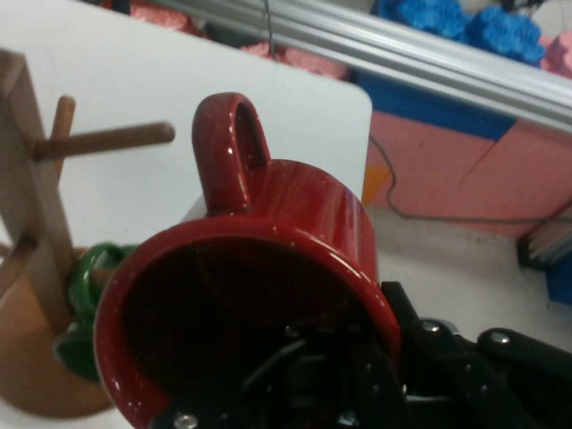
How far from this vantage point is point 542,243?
49.90 inches

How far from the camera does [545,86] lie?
90.9 cm

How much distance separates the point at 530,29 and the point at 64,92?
0.79 m

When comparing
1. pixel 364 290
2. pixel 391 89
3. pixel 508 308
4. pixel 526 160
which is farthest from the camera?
pixel 508 308

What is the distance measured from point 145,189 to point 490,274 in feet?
3.17

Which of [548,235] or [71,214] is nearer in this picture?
[71,214]

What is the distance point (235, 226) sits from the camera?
0.13 metres

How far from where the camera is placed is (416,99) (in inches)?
38.95

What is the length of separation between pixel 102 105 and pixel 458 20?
2.089ft

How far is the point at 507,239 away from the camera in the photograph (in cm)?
133.6

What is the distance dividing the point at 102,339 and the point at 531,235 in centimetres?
132.1

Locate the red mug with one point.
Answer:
(295, 231)

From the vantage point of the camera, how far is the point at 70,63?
60.7 cm

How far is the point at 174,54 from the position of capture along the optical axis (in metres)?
0.65

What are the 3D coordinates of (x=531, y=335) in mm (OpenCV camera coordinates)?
(545, 272, 1216)

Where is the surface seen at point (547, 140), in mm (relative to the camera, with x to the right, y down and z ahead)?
(498, -140, 1042)

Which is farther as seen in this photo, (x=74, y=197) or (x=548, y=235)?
(x=548, y=235)

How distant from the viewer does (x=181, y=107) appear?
24.03 inches
